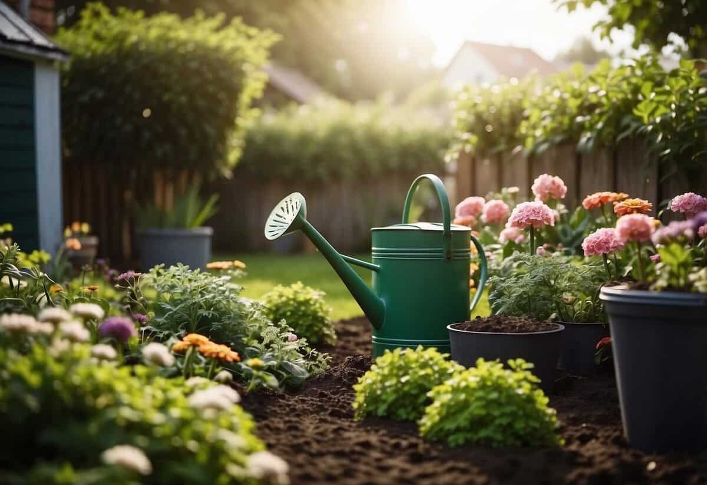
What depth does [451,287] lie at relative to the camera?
3.20 metres

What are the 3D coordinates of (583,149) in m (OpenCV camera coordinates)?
(1.37, -0.55, 4.43)

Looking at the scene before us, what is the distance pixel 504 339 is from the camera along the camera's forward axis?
2.59 m

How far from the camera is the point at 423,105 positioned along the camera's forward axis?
2244 cm

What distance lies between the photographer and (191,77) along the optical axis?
302 inches

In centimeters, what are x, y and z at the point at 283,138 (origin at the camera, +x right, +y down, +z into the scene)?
(-106, -157, 1120)

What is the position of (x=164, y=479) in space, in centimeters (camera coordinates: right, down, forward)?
(-40, 50, 158)

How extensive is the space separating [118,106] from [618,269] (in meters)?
5.79

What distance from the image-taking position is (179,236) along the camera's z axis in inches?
272

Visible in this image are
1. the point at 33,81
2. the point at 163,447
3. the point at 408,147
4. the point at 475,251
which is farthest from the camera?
the point at 408,147

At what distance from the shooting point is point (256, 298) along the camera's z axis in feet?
18.4

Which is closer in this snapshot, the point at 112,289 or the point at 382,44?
the point at 112,289

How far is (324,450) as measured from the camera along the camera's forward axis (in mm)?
2129

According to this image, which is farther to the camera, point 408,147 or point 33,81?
point 408,147

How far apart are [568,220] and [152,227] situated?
4.25m

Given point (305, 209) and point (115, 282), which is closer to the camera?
point (305, 209)

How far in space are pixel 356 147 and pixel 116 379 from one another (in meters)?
9.64

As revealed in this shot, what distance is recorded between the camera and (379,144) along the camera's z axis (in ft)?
37.5

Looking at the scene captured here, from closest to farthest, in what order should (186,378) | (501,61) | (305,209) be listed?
(186,378)
(305,209)
(501,61)

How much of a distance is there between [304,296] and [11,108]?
3.00m

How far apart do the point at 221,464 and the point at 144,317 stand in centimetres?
153

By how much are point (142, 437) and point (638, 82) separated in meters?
3.51

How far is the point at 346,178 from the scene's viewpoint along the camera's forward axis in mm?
11328
